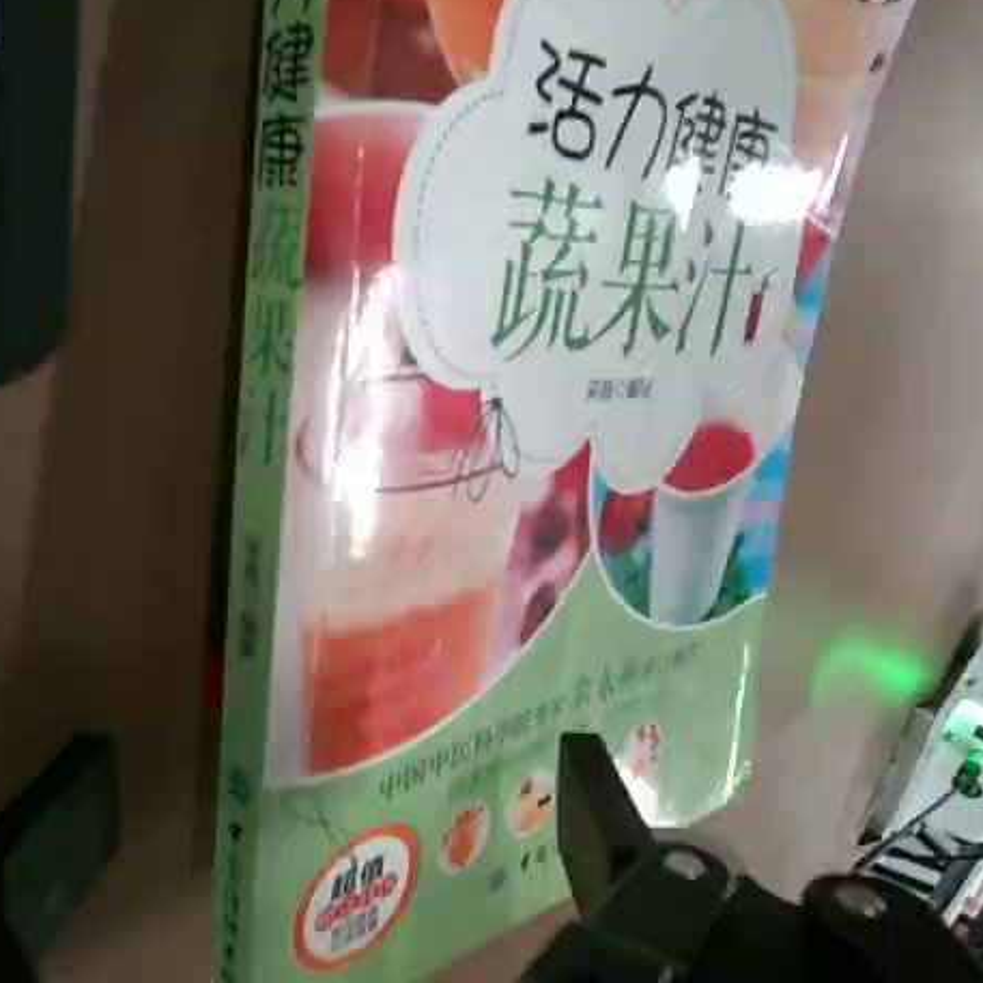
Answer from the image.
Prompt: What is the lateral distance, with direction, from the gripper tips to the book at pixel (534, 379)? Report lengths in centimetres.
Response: About 3.6 centimetres to the right, I think.

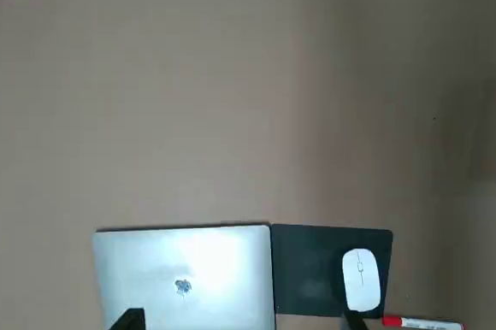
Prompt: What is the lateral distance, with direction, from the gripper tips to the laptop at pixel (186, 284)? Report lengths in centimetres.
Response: About 13.1 centimetres to the left, I think.

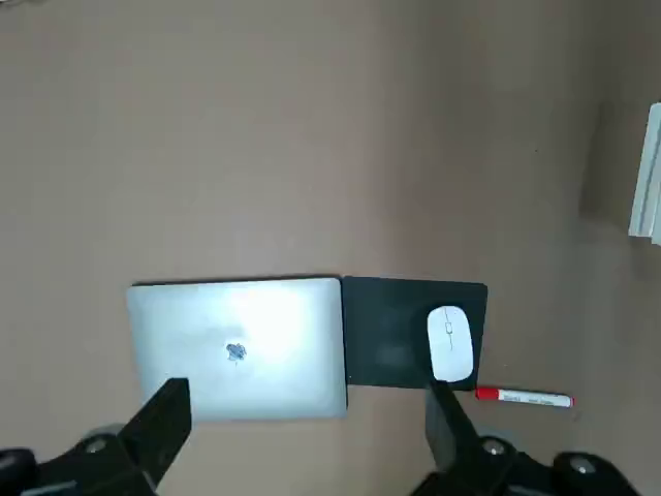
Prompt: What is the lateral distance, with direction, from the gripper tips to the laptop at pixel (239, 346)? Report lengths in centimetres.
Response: About 13.2 centimetres to the left, I think.

